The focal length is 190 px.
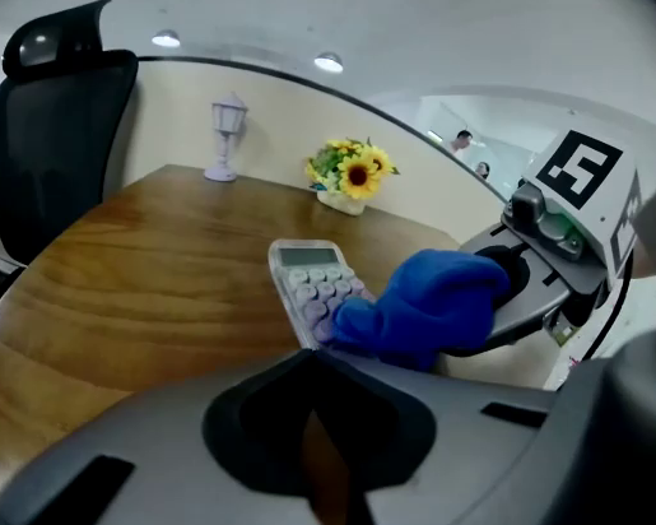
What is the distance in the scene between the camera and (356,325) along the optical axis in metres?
0.136

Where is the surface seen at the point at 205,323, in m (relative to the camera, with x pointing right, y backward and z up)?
(-0.099, -0.136, -0.051)

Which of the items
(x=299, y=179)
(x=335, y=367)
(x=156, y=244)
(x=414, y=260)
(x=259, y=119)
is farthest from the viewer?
(x=299, y=179)

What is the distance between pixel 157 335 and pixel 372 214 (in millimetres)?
544

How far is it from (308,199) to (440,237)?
501mm

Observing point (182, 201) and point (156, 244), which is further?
point (182, 201)

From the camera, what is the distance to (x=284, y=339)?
0.156 meters

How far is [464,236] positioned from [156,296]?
108.1cm

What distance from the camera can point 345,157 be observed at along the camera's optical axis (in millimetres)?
362

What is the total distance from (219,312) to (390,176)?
59.5 centimetres

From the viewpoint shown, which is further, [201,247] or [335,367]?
[201,247]

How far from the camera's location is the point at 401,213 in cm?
65.9

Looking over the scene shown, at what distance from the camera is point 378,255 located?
34.5cm

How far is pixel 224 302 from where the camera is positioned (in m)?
0.159

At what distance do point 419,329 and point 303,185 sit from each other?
1.618 ft

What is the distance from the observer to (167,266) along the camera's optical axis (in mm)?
158

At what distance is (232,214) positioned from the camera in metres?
0.279

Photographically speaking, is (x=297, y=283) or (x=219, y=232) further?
(x=219, y=232)

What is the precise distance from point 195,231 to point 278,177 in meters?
0.330

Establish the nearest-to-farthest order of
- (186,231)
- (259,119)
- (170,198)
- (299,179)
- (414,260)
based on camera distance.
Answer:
(414,260) < (186,231) < (170,198) < (259,119) < (299,179)

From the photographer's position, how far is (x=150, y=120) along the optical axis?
28.8 centimetres

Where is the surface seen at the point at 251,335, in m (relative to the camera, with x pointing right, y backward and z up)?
(-0.062, -0.146, -0.061)

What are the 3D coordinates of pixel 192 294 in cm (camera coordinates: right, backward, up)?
(-12.2, -15.0, -3.1)
